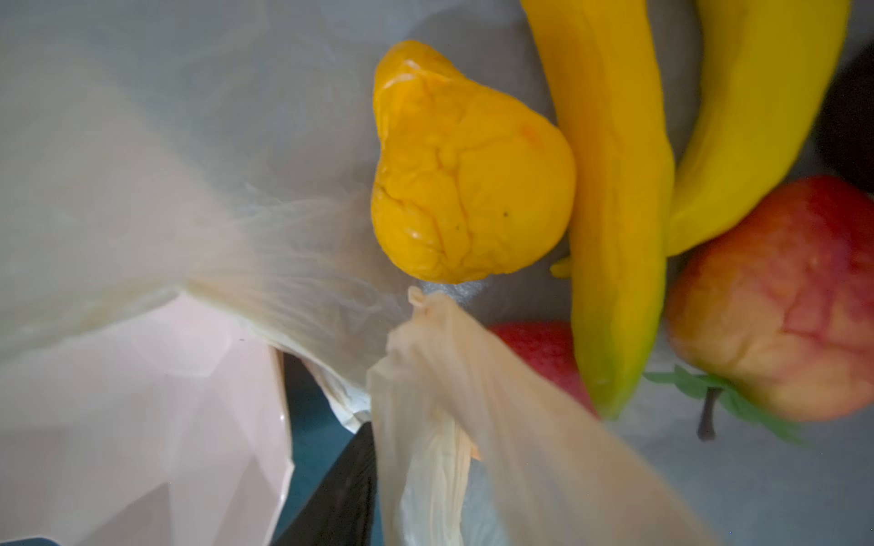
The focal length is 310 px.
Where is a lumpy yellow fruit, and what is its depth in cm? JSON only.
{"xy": [471, 203], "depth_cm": 8.3}
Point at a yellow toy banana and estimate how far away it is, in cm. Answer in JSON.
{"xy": [772, 42], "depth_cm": 8.4}
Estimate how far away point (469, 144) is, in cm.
8.2
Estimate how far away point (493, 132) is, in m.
0.081
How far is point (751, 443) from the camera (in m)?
0.131
